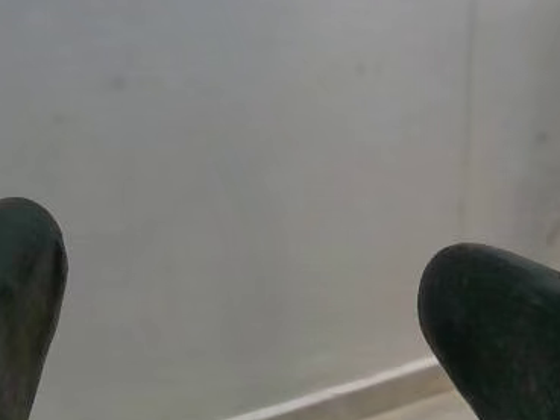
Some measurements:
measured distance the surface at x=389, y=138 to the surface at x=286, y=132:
15 cm
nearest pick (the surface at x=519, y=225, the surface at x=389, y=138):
The surface at x=389, y=138
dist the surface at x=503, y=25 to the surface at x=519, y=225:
33 cm
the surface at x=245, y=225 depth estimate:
84 cm
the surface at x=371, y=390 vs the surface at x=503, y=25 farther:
The surface at x=371, y=390
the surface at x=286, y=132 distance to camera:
82 cm
